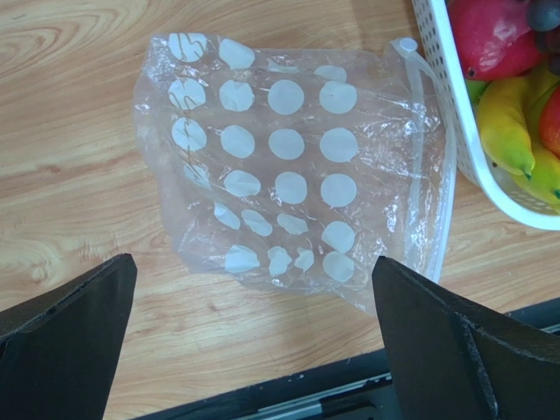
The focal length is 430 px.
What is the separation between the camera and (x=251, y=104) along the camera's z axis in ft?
1.141

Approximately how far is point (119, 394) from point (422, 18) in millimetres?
443

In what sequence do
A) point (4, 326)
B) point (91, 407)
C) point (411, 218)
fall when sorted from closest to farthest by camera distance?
point (4, 326) → point (91, 407) → point (411, 218)

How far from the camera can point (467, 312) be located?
9.8 cm

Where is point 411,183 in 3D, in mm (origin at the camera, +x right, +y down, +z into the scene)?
(108, -22, 357)

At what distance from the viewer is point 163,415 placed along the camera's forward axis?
42.1 centimetres

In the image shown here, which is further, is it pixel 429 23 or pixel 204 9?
pixel 204 9

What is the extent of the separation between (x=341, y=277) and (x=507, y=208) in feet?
0.460

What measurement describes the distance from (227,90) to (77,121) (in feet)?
0.484

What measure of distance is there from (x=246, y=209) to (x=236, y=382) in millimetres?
182

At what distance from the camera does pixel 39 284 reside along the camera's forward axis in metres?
0.392

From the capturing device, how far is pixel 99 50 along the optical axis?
1.226 ft

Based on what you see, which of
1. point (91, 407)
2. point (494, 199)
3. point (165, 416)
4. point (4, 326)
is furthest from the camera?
point (165, 416)

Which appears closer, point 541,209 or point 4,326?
point 4,326

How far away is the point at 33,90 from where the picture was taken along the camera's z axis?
0.372 metres

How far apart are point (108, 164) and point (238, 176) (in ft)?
0.420

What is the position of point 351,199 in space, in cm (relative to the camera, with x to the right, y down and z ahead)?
(5.9, -0.8, 35.8)

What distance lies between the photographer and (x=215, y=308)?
0.409 meters

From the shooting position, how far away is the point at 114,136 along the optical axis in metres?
0.383

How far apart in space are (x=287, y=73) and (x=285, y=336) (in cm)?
24.6

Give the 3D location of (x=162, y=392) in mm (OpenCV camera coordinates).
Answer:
(-117, 182, 415)

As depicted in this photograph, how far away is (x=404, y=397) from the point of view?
0.396ft

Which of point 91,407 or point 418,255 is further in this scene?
point 418,255
